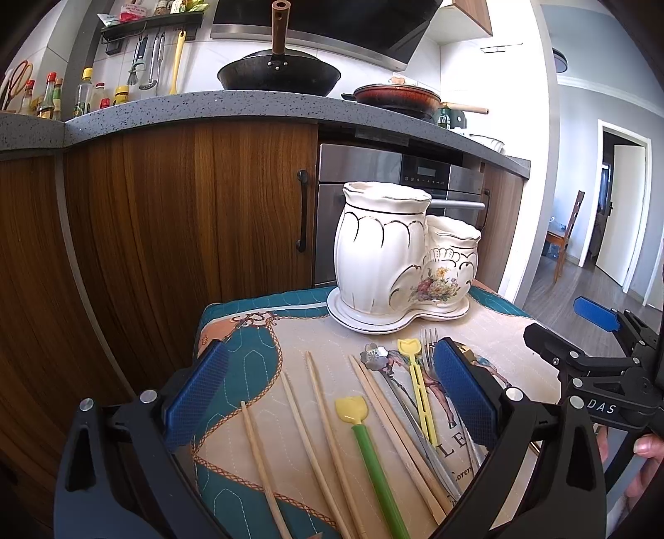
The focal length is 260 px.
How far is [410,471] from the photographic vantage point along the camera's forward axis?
129 mm

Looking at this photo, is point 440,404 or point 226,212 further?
point 226,212

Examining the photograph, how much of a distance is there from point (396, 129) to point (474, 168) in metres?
0.442

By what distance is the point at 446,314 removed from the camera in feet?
0.905

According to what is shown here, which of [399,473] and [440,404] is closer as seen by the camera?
[399,473]

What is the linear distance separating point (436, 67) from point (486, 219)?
3.402 feet

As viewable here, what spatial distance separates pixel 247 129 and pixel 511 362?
1.611 ft

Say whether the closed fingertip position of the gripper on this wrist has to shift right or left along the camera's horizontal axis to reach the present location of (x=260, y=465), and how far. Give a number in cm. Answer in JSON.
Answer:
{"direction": "left", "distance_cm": 4.5}

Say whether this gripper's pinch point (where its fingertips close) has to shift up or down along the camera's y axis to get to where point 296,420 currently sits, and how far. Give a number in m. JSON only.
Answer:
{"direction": "down", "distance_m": 0.077}

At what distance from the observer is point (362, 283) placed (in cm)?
23.3

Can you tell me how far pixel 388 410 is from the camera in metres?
0.181

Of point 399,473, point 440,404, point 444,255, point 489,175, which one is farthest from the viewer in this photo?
point 489,175

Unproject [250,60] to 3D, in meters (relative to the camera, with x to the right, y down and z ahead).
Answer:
(-0.189, -0.510, 0.435)

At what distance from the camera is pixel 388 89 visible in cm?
65.5

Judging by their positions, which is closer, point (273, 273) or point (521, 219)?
point (273, 273)

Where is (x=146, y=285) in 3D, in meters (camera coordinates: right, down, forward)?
(-0.322, 0.024, 0.368)

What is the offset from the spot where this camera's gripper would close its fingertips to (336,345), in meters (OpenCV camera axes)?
(0.008, 0.040, 0.122)

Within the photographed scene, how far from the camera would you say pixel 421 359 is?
0.237 m

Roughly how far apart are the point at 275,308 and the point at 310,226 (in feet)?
0.734

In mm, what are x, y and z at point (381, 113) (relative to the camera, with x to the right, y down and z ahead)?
(101, -305, 417)

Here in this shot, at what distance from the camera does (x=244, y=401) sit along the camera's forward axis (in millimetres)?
179

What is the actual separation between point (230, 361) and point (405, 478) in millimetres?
178

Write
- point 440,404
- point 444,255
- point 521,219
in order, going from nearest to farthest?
point 440,404 < point 444,255 < point 521,219

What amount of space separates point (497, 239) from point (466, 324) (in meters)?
0.833

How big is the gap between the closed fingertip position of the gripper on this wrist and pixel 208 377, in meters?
0.065

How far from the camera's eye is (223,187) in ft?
1.232

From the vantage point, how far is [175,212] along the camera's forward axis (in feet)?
1.154
